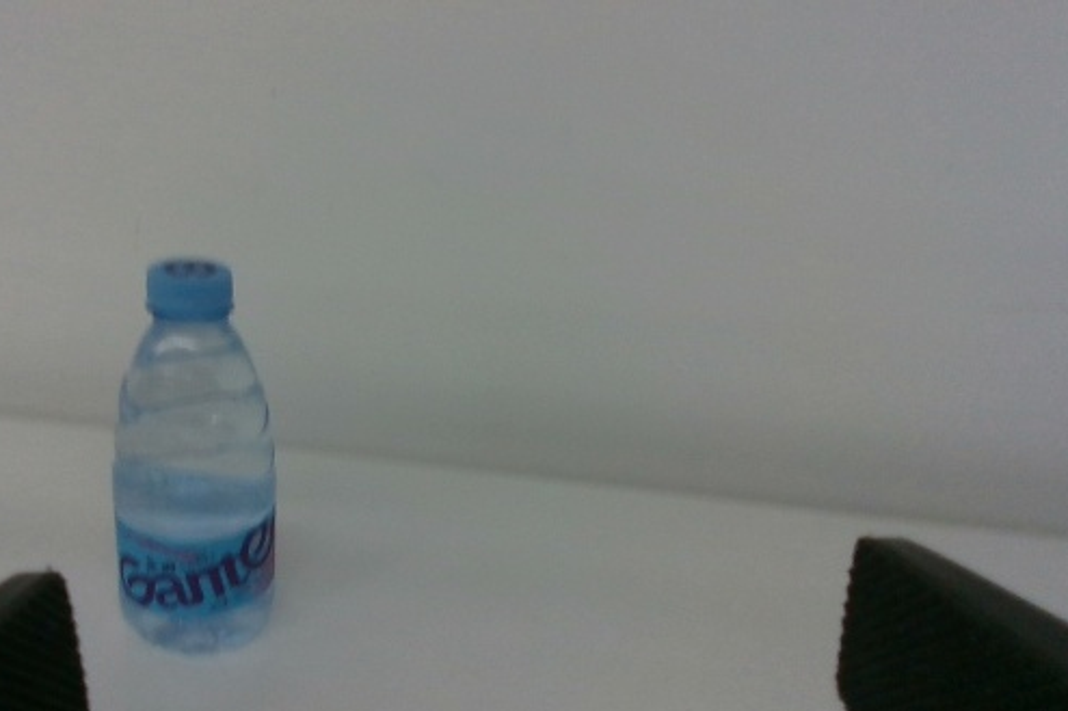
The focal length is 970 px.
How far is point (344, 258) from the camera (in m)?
0.600
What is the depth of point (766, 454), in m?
0.627
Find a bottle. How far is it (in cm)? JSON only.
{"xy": [193, 435], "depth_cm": 37.5}
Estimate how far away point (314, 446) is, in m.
0.654
